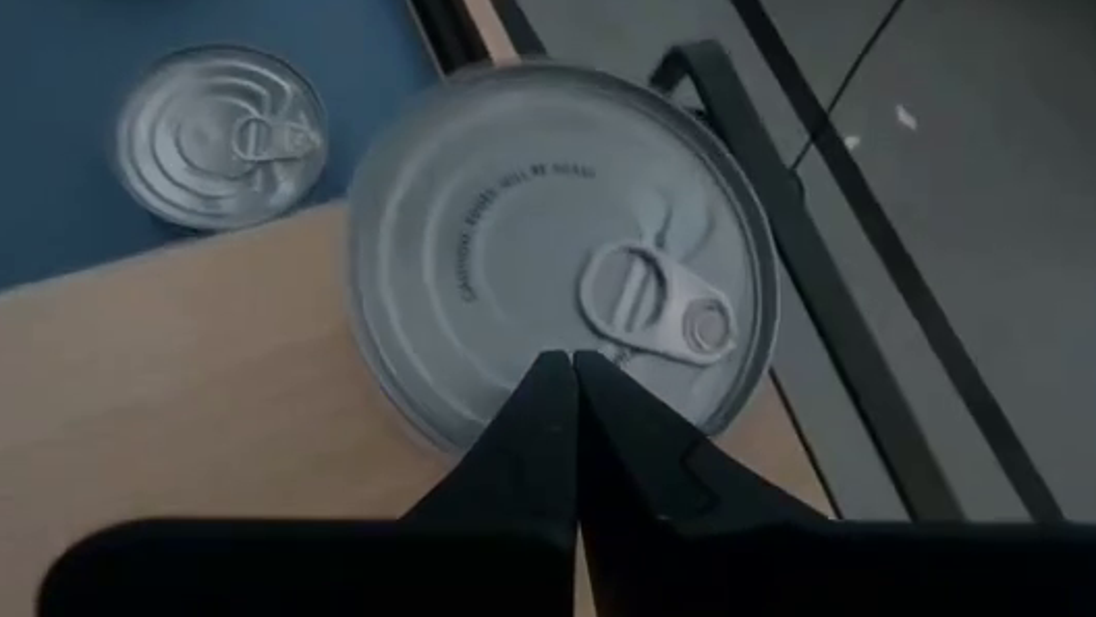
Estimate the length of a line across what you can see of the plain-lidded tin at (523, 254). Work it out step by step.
Actual size: about 8.4 cm
Edges: (349, 266), (771, 238)
Apparent size = sqrt((771 - 349)^2 + (266 - 238)^2) = 423 px
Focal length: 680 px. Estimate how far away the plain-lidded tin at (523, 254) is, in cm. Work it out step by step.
Distance from the camera = focal length * actual size / apparent size = 680 * 8.4 / 423 = 13.5 cm
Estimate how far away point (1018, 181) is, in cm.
148.9
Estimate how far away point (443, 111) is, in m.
0.13
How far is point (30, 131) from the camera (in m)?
0.29
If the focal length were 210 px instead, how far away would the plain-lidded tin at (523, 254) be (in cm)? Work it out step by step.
Distance from the camera = focal length * actual size / apparent size = 210 * 8.4 / 423 = 4.2 cm
